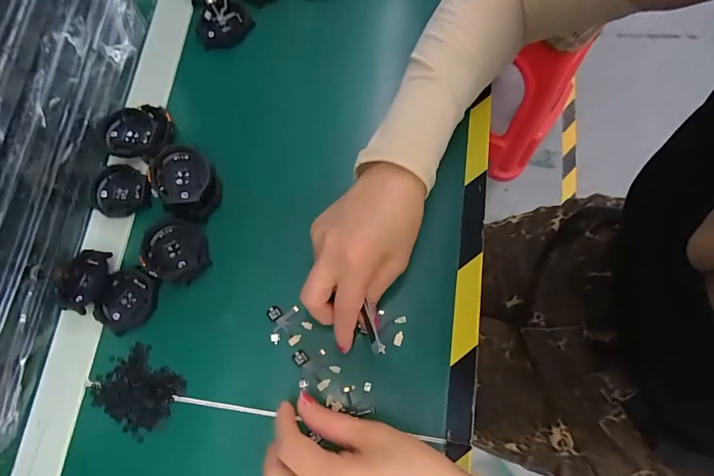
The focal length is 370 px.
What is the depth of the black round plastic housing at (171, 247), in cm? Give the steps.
Opposite edges: (140, 251), (209, 252)
Actual size ≈ 5.8 cm
Size in pixels = sqrt((209 - 140)^2 + (252 - 251)^2) = 69 px
Depth = focal length * actual size / size in pixels = 370 * 5.8 / 69 = 31.1 cm
